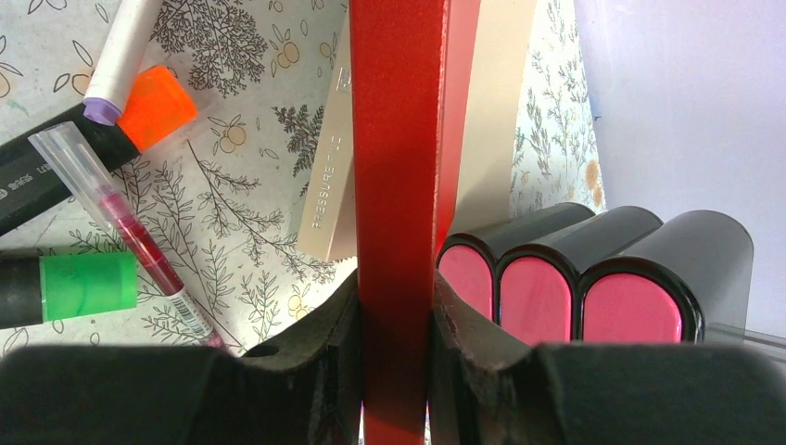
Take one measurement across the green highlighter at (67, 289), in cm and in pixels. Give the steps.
Actual span ≈ 2.6 cm
Edge pixels: (65, 254), (69, 317)
Span in pixels = √((69 − 65)² + (317 − 254)²) = 63 px
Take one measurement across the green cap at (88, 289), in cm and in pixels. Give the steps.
Actual span ≈ 2.5 cm
Edge pixels: (87, 254), (90, 313)
Span in pixels = √((90 − 87)² + (313 − 254)²) = 59 px
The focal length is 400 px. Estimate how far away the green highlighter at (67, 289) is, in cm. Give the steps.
Distance from the camera = focal length × actual span ÷ span in pixels = 400 × 2.6 ÷ 63 = 16.5 cm
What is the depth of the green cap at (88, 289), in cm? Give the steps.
Distance from the camera = focal length × actual span ÷ span in pixels = 400 × 2.5 ÷ 59 = 16.9 cm
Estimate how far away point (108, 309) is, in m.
0.173
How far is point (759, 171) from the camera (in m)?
0.449
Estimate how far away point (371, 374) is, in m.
0.112
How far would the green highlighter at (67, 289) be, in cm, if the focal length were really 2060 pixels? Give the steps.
Distance from the camera = focal length × actual span ÷ span in pixels = 2060 × 2.6 ÷ 63 = 85.0 cm
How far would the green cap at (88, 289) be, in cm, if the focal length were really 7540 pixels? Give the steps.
Distance from the camera = focal length × actual span ÷ span in pixels = 7540 × 2.5 ÷ 59 = 319.5 cm
